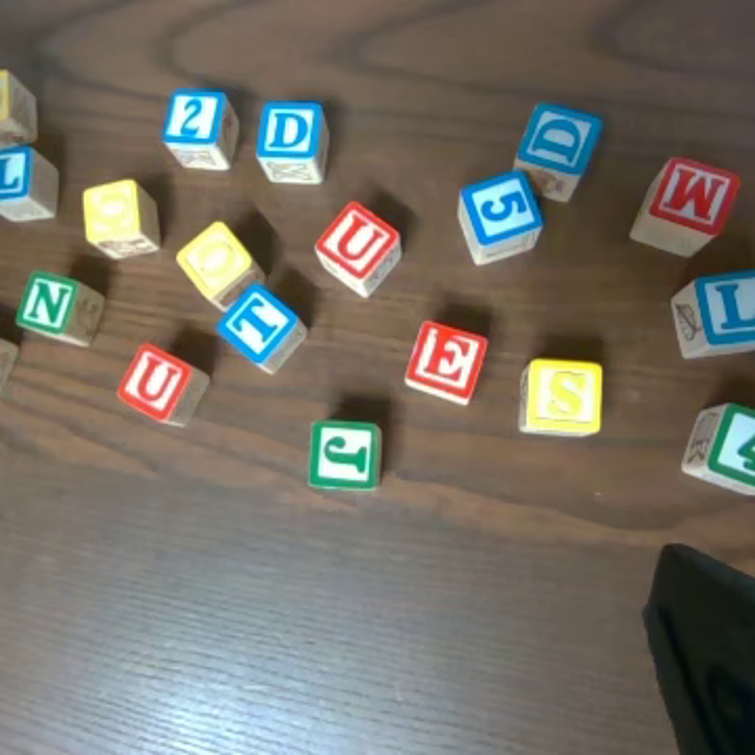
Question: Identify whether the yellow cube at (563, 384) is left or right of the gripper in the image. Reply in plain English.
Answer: right

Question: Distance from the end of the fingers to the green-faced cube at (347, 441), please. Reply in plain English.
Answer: It measures 217 millimetres.

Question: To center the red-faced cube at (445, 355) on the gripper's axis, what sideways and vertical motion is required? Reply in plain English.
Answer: Move the gripper 72 millimetres to the right and 48 millimetres down.

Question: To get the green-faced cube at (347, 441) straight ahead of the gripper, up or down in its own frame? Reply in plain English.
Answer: It's down.

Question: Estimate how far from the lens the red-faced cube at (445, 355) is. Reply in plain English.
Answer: 306 millimetres.

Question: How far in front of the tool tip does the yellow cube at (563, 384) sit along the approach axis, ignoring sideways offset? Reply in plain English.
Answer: Still 194 millimetres.

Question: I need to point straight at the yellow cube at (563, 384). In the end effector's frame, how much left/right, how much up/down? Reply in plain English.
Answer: To center the yellow cube at (563, 384) on the tool axis, the gripper moves 120 millimetres to the right and 55 millimetres down.

